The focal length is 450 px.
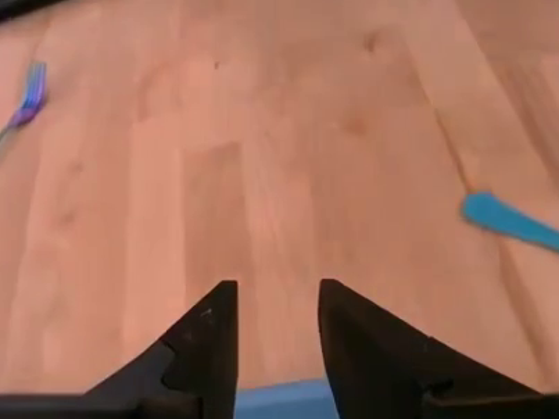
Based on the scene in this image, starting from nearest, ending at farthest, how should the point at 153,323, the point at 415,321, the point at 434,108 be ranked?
1. the point at 415,321
2. the point at 153,323
3. the point at 434,108

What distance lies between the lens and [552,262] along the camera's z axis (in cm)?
25.7

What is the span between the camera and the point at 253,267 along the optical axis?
0.292 metres

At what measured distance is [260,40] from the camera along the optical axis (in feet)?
1.316

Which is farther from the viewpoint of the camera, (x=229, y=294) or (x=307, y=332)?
(x=307, y=332)

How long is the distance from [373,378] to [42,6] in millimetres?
597

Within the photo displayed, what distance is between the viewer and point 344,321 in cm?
8.5

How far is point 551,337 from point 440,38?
22.9 cm

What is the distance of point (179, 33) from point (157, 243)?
22.6 centimetres

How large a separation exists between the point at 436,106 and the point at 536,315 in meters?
0.153

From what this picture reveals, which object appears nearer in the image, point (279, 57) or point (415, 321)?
point (415, 321)

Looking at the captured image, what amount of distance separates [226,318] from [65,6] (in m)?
0.551

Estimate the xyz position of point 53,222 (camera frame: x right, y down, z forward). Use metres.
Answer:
(-0.183, 0.010, 0.347)

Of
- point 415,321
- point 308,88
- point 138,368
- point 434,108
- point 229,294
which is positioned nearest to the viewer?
point 138,368

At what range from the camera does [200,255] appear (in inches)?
11.97

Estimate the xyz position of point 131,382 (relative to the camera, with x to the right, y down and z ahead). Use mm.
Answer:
(-20, 23, 58)

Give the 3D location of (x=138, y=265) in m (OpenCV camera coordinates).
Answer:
(-0.101, 0.040, 0.311)

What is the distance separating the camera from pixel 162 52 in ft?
1.391

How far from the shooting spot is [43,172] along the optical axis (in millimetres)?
378

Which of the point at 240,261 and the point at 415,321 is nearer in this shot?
the point at 415,321

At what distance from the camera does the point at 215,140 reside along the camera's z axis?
1.161ft

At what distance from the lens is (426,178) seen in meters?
0.299

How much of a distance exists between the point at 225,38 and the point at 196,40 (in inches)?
1.15
